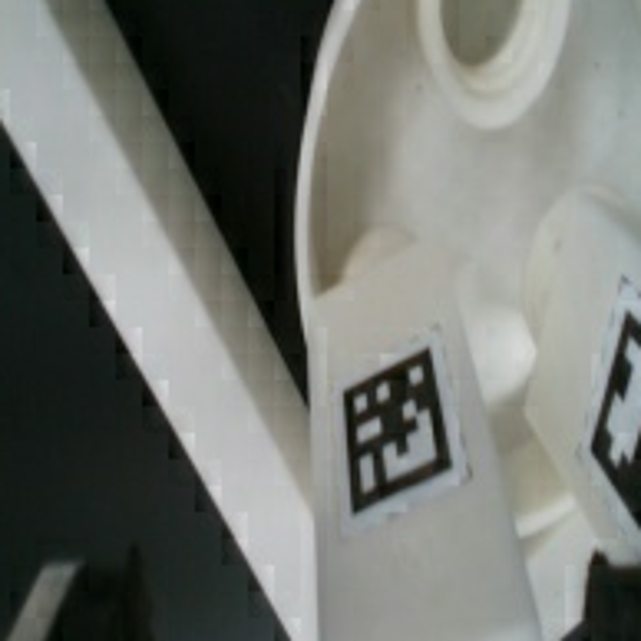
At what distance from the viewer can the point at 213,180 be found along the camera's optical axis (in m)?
0.16

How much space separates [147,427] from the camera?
0.580ft

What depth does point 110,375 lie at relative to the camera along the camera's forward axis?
0.568 ft

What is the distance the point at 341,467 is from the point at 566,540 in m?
0.08

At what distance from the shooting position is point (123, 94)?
0.14 metres

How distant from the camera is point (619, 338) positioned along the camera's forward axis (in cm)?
11.1

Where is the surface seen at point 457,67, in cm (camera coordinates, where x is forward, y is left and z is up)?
(14.0, -3.7, 3.8)

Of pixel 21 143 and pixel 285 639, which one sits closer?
pixel 21 143

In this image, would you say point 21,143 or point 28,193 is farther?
point 28,193

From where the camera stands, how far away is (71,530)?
0.19 metres

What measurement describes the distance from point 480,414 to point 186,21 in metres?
0.10

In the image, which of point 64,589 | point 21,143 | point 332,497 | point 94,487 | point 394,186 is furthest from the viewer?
point 94,487

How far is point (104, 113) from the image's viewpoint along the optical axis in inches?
5.00

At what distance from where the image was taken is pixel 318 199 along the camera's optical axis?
0.469ft

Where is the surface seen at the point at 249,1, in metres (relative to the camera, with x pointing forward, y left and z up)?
(0.146, 0.020, 0.050)

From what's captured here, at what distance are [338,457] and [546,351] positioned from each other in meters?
0.06

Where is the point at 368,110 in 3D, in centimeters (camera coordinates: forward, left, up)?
(14.4, -1.3, 3.3)

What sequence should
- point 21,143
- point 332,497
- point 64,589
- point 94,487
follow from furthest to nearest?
point 94,487, point 21,143, point 332,497, point 64,589

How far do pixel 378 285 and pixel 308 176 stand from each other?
23 mm

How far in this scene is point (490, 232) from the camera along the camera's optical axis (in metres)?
0.15

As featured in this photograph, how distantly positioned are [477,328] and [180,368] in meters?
0.09

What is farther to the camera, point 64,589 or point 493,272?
point 493,272

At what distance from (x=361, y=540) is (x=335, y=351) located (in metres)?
0.03
